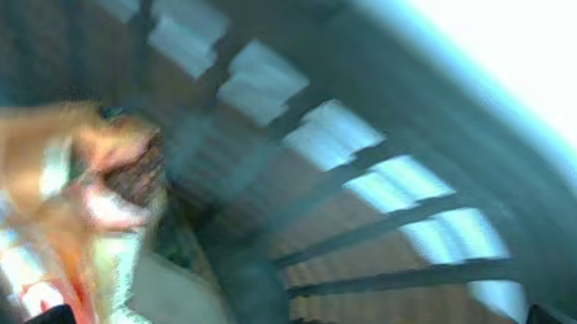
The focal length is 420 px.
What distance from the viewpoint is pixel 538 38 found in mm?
206

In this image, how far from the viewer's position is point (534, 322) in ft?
0.28

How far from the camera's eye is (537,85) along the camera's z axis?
223 millimetres

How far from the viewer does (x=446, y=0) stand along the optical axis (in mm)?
217

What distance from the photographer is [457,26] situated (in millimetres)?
223
